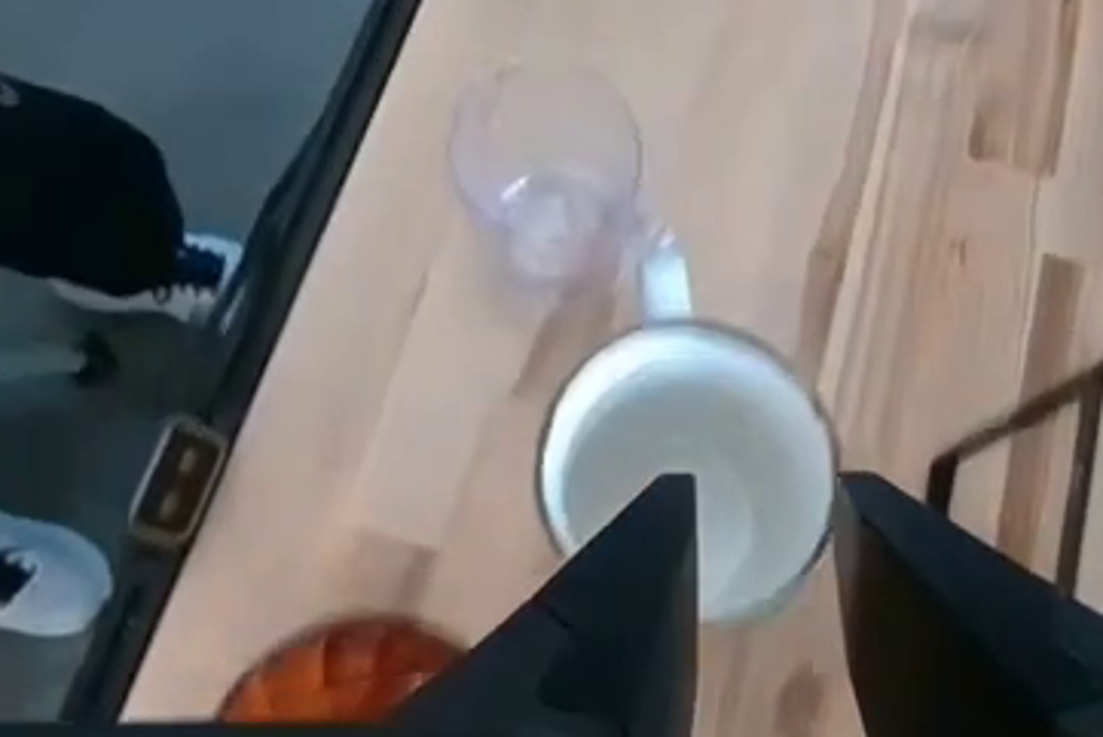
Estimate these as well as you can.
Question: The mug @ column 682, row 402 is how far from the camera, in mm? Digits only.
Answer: 318

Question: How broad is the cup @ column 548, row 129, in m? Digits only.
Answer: 0.084

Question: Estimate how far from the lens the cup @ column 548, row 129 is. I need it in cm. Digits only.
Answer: 46.4

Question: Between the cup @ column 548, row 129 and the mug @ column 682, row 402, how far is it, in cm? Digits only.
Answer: 19.8

